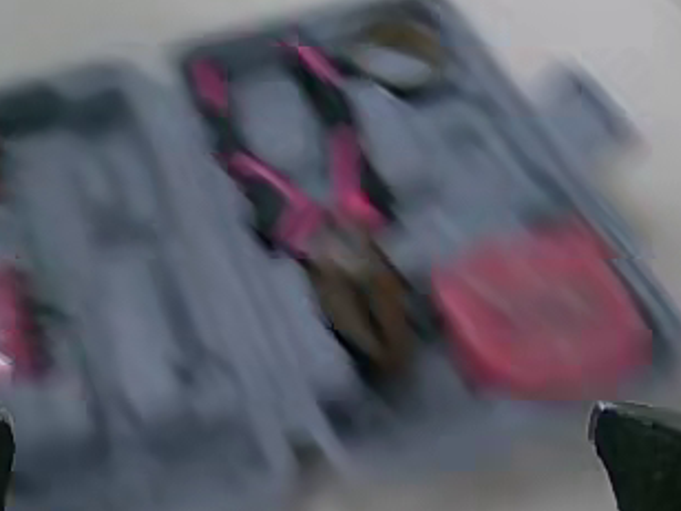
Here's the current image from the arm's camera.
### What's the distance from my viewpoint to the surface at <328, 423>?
Around 25.4 cm.

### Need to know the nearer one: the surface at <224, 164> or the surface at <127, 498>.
The surface at <127, 498>.

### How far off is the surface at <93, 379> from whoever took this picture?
Around 25.8 cm.

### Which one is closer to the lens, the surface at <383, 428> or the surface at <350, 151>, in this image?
The surface at <383, 428>.

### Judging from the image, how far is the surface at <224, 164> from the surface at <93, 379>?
Around 10.0 cm.

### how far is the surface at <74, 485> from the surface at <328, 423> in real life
Around 7.7 cm.

